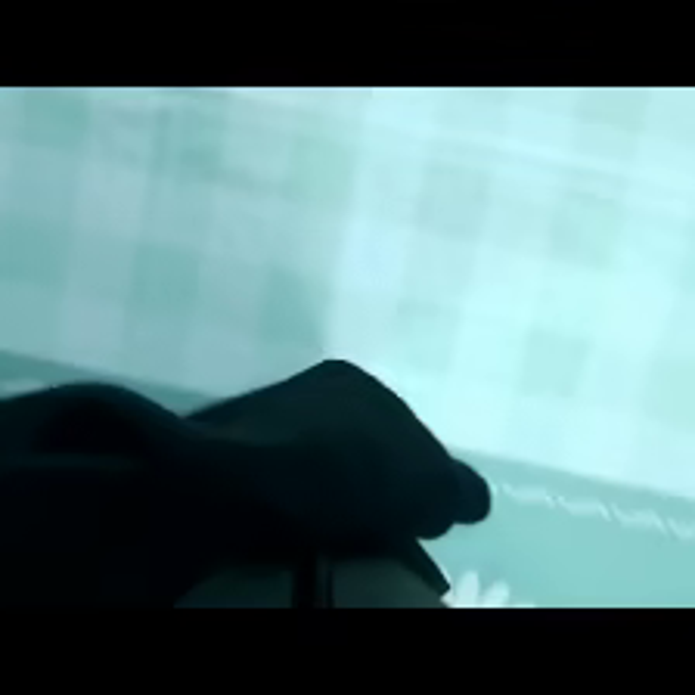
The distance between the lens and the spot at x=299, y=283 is 43.5 centimeters.
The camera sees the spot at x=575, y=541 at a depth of 46.2 centimeters.
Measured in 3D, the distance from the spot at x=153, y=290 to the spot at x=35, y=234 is 7.6 centimeters.
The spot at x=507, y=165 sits 43.0 centimeters from the camera.
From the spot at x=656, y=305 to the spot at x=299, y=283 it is 22.3 centimeters.
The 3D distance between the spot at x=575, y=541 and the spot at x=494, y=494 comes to 6.3 centimeters.
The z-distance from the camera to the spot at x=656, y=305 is 44.5 centimeters.
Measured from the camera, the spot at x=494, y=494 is 45.6 centimeters away.
